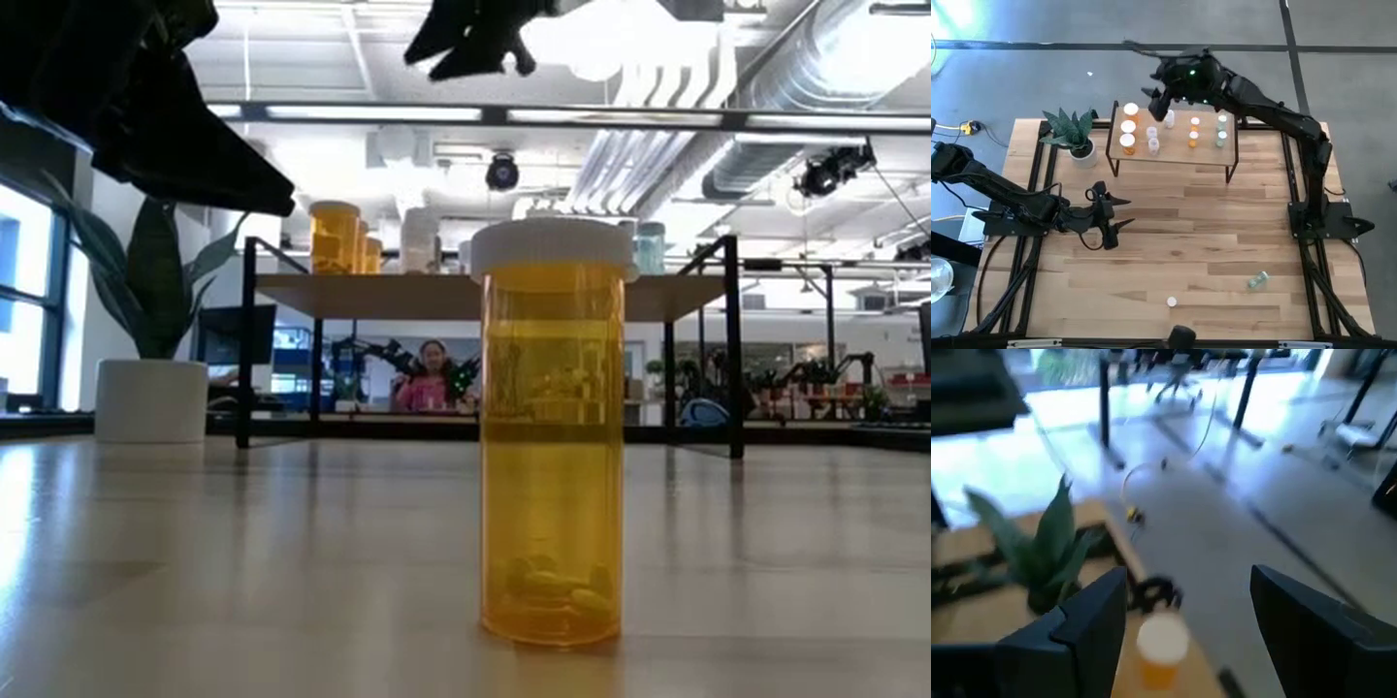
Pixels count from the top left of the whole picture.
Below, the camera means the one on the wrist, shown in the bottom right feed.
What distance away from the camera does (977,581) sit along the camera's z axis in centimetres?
53.1

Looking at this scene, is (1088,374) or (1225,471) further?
(1088,374)

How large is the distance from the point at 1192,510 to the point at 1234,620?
84.5 centimetres

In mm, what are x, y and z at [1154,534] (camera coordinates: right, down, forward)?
(-55, 69, 1932)

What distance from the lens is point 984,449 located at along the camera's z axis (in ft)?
7.911

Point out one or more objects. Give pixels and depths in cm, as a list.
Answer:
- orange bottle (1160, 644): 27.2 cm

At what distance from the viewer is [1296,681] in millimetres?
78

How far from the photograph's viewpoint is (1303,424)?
3.441 meters

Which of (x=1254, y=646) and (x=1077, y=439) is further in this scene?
(x=1077, y=439)

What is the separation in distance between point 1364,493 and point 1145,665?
279.9 cm

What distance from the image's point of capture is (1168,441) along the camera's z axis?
2.826 meters

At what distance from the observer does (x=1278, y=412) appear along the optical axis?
3.608 meters

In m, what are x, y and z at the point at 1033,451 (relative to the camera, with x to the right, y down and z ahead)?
(-1.027, -0.569, 2.468)

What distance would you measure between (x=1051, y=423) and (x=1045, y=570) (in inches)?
109.45

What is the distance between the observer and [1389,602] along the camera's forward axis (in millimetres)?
1711

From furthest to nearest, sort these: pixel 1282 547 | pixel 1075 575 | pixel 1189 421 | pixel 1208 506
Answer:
pixel 1189 421, pixel 1208 506, pixel 1282 547, pixel 1075 575

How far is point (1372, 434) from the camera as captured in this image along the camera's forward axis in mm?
3078

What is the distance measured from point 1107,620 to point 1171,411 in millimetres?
3461
